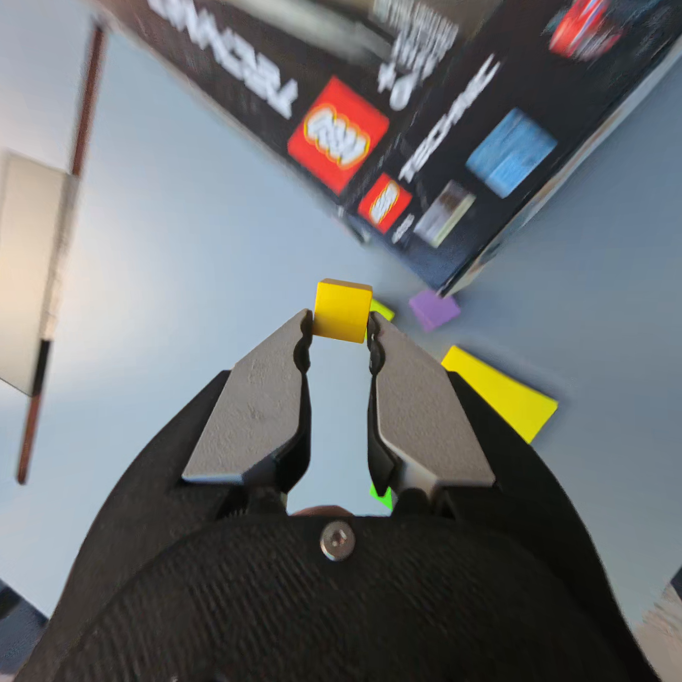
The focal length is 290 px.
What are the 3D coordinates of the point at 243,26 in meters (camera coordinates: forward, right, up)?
(0.158, -0.054, 0.173)

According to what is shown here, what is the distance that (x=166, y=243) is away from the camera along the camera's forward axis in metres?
0.270

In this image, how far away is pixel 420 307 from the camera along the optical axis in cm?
19.7

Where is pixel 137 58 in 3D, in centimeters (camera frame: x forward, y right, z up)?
(25.7, -18.3, 25.4)

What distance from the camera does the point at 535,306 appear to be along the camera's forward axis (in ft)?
0.660

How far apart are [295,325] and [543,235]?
188 millimetres

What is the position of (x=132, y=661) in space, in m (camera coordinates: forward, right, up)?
(0.038, -0.028, -0.043)

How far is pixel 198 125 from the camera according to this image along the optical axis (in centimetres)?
25.0

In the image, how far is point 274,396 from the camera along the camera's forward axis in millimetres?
84

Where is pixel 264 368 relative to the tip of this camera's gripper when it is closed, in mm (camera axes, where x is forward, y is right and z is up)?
(-58, -25, -24)

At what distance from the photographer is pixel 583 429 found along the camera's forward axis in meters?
0.201

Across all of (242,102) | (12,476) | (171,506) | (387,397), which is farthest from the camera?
(12,476)

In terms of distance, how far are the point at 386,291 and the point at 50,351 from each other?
1.252 ft

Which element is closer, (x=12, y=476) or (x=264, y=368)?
(x=264, y=368)

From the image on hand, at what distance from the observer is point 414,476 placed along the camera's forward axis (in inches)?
2.57

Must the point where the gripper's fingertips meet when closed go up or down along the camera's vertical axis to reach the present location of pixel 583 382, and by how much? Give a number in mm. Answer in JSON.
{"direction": "down", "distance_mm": 44}

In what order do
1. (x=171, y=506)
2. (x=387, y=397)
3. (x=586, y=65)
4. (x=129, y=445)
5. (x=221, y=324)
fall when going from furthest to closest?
(x=129, y=445) → (x=221, y=324) → (x=586, y=65) → (x=387, y=397) → (x=171, y=506)

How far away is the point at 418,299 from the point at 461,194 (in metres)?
0.073

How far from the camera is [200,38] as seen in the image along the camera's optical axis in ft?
0.537

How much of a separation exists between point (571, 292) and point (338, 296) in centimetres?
17.3

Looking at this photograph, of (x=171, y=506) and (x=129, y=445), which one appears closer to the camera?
(x=171, y=506)

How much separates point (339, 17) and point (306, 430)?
0.661ft

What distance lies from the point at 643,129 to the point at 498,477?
24.8cm

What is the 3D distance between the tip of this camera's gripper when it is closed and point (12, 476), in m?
0.497

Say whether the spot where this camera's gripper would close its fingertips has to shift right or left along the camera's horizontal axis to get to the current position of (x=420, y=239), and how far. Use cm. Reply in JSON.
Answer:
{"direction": "right", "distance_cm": 4.1}

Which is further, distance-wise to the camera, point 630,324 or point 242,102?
point 630,324

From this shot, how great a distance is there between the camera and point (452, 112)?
0.137m
